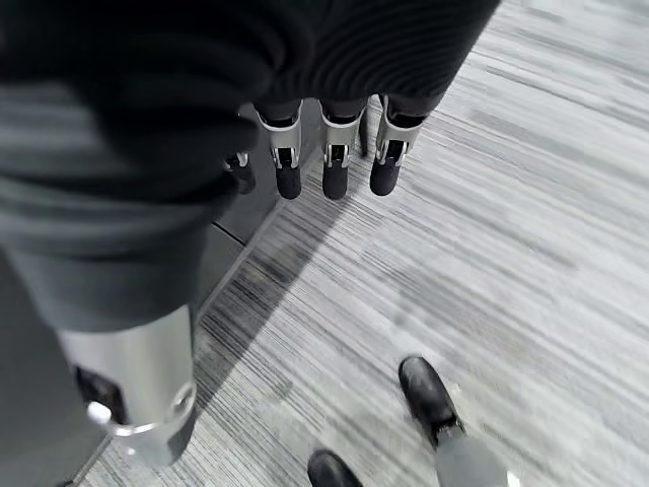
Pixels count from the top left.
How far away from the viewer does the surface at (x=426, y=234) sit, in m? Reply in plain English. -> The camera sees the surface at (x=426, y=234) at a depth of 0.652 m.
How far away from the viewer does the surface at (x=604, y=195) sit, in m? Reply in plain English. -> The camera sees the surface at (x=604, y=195) at a depth of 0.617 m.
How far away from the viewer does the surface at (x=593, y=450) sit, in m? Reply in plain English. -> The camera sees the surface at (x=593, y=450) at a depth of 0.497 m.
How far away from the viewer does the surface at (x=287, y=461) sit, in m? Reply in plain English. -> The camera sees the surface at (x=287, y=461) at a depth of 0.586 m.
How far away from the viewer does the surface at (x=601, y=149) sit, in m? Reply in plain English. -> The camera sees the surface at (x=601, y=149) at a depth of 0.654 m.
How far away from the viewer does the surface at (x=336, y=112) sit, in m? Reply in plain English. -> The camera sees the surface at (x=336, y=112) at a depth of 0.136 m.
